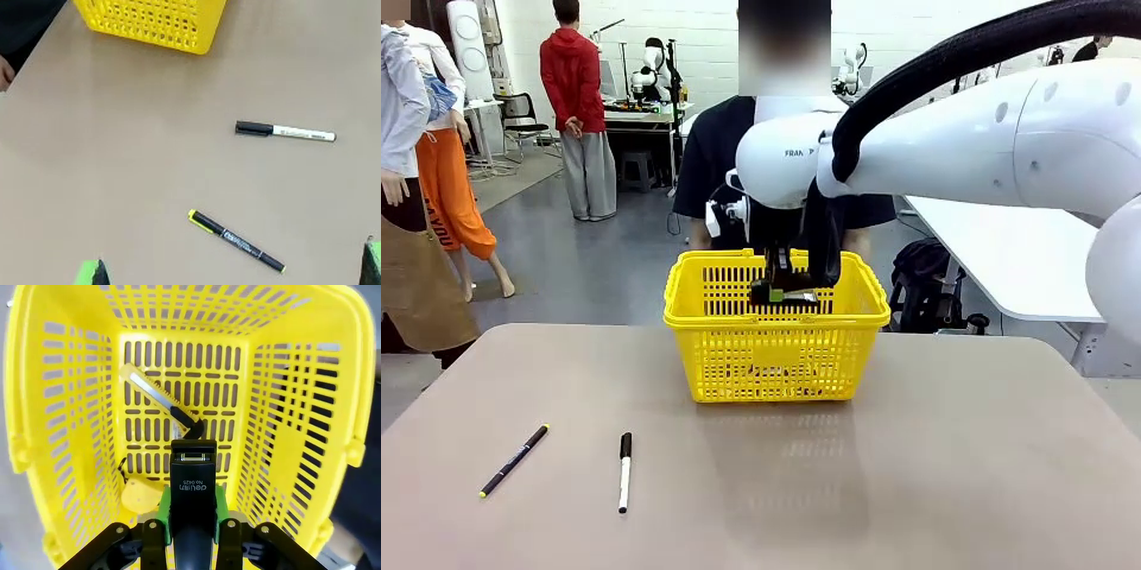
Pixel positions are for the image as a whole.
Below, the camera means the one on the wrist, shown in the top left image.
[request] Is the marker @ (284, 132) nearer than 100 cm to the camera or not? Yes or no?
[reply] Yes.
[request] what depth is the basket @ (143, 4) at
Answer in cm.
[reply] 56.4 cm.
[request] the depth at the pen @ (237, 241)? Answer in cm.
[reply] 53.9 cm.
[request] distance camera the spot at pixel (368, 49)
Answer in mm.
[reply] 674 mm.
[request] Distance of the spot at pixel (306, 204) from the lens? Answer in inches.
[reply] 22.3 in.
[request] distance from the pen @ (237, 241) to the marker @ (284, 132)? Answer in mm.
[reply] 162 mm.
